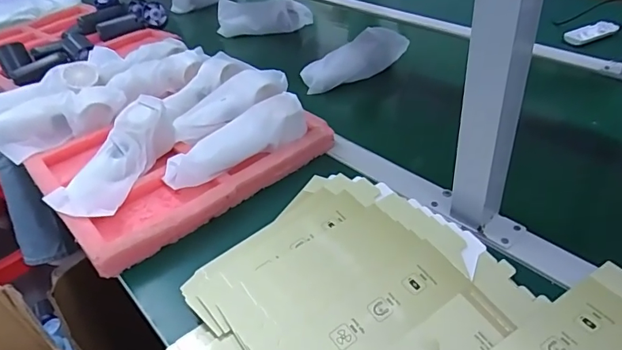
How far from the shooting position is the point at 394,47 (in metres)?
0.792

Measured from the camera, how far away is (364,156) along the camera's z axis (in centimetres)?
61.1

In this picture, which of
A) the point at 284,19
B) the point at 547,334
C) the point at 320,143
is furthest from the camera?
the point at 284,19

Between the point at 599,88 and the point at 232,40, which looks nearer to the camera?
the point at 599,88

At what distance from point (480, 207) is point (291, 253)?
0.197 m

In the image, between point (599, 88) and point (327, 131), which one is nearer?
point (327, 131)

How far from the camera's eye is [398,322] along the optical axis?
0.386 m

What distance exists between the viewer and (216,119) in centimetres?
62.1

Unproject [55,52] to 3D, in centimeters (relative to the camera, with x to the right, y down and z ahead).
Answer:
(-48.9, -23.4, 86.7)

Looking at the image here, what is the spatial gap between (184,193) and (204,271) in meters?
0.135

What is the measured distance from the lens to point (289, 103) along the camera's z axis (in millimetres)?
588

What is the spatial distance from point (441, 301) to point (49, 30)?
107.7 cm

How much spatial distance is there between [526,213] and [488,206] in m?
0.391

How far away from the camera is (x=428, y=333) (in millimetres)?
381

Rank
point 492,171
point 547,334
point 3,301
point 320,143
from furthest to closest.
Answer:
1. point 3,301
2. point 320,143
3. point 492,171
4. point 547,334

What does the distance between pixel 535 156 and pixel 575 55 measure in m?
0.200

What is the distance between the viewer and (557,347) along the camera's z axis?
0.366 m

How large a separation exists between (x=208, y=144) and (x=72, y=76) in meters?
0.342

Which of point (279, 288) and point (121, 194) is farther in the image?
point (121, 194)

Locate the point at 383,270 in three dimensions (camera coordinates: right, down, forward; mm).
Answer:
(67, 88, 420)

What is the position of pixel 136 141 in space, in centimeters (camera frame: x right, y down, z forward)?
(-22.1, -4.2, 57.5)

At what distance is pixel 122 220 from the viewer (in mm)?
523

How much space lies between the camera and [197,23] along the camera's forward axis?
3.945ft
